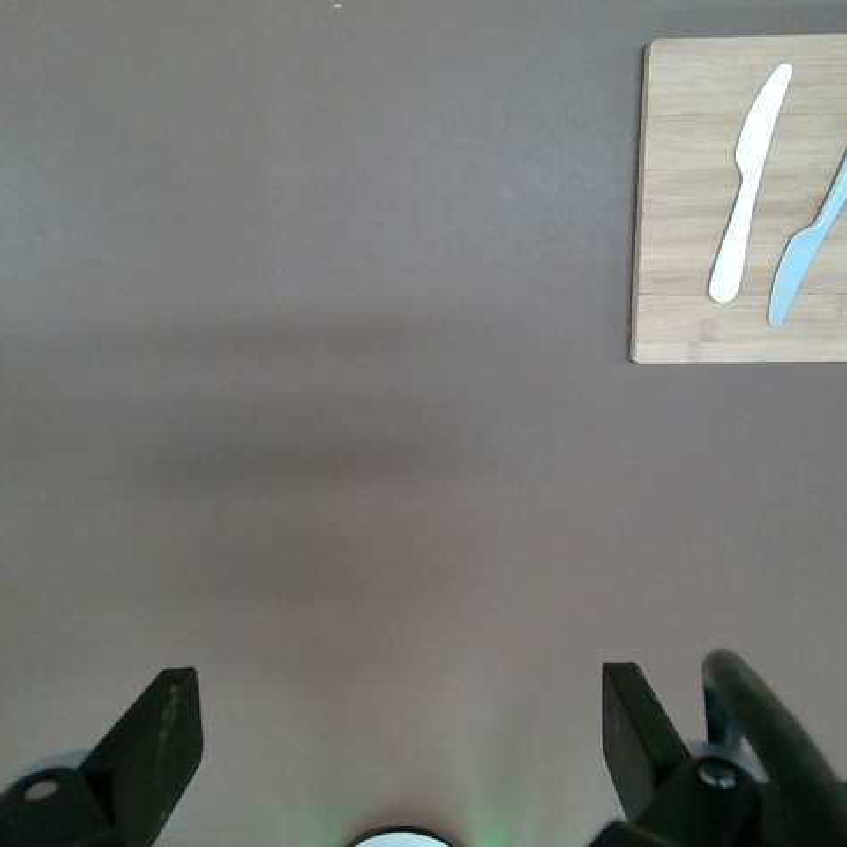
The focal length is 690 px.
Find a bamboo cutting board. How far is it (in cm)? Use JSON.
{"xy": [680, 300], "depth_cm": 53.4}
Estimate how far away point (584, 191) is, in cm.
52.6
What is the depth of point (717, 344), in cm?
54.3
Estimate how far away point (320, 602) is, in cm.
61.9
